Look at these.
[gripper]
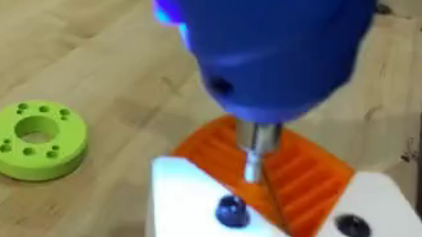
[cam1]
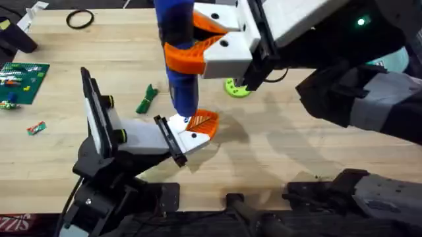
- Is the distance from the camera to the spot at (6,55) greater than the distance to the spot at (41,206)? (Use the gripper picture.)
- yes
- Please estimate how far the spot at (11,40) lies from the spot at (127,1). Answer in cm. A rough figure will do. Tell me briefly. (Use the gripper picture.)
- Best guess: 18 centimeters.
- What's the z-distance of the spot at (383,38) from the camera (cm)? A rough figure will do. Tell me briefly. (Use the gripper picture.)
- 68 centimeters from the camera.
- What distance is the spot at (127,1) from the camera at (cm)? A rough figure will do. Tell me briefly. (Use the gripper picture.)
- It's roughly 62 centimeters from the lens.
